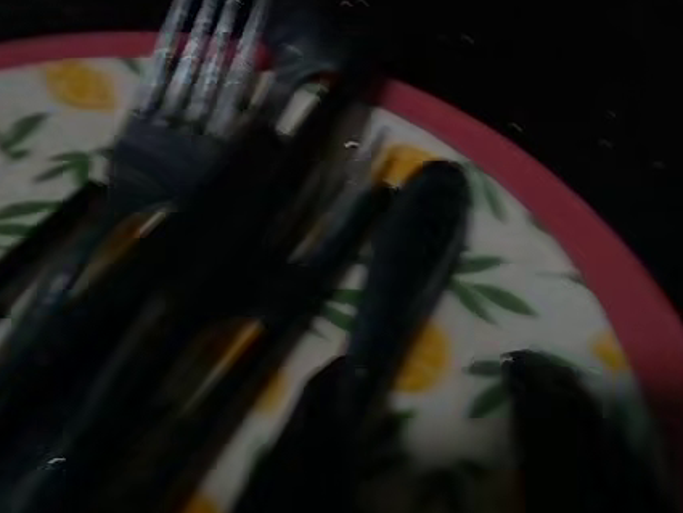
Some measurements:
what is distance of the fork near (195, 63) to the camera
Answer in metres. 0.158 meters.
what is distance of the surface at (135, 116) to the camera
Answer in metres. 0.147 meters.
what is distance of the surface at (206, 335) to the camera
Answer in metres. 0.108 meters.
what is distance of the surface at (490, 449) to the camera
Answer in metres. 0.113 meters.
what is distance of the surface at (315, 42) to the camera
Answer in metres. 0.163 meters.
what is distance of the surface at (137, 123) to the camera
Answer in metres. 0.145 meters.
Quick one: depth of the surface at (465, 380) in metres? 0.120 meters.
